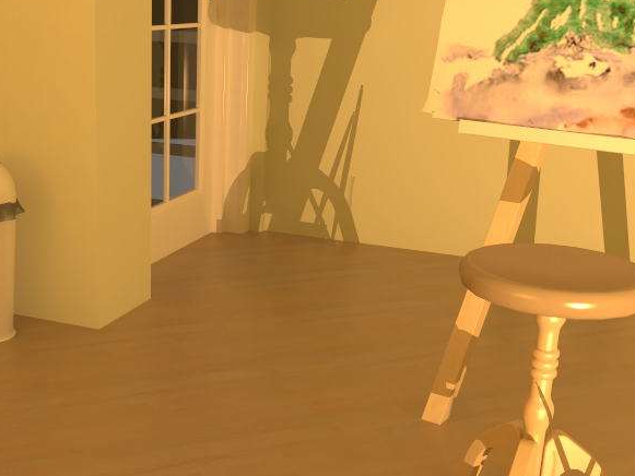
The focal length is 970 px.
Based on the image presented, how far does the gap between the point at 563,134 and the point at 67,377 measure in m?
1.39

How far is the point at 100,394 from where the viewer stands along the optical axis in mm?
2451

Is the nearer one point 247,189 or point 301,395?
point 301,395

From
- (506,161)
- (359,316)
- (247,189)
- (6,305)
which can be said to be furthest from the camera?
(247,189)

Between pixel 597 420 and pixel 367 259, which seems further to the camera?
pixel 367 259

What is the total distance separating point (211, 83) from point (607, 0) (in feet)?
6.82

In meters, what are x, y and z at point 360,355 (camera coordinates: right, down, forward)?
(0.12, 0.34, 2.83)

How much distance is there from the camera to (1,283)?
2.72m

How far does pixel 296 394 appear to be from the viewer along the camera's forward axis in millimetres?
2528

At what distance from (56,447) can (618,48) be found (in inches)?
59.5

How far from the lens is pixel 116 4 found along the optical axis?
2.79m

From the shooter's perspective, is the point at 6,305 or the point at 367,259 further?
the point at 367,259

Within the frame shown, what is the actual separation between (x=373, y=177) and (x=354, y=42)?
544mm

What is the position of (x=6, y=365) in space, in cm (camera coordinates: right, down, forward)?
(-86, 35, 260)

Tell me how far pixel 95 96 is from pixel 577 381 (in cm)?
157

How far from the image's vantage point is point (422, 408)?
2.49 metres

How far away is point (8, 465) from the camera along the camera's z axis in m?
2.06

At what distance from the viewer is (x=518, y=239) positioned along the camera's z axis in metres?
3.87

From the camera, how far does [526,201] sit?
2331 mm

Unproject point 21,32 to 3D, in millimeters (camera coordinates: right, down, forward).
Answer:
(-854, -594, 2766)

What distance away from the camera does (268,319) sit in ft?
10.1

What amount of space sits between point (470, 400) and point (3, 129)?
156 centimetres

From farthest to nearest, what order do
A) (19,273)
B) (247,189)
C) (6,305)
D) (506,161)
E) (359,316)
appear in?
(247,189) → (506,161) → (359,316) → (19,273) → (6,305)
